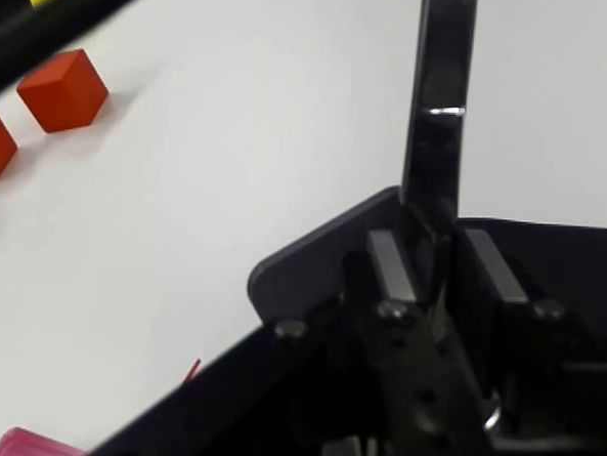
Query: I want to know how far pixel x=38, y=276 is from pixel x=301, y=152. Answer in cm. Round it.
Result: 20 cm
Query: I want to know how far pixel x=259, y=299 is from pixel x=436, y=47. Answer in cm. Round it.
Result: 7 cm
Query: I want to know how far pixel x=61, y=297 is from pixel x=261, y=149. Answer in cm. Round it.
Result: 17 cm
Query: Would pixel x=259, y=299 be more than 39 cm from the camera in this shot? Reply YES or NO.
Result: NO
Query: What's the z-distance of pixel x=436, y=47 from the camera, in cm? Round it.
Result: 16 cm
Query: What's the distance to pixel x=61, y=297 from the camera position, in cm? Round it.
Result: 46 cm
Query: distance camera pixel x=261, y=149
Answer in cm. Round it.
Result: 50 cm
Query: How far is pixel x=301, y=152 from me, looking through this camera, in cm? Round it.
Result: 48 cm
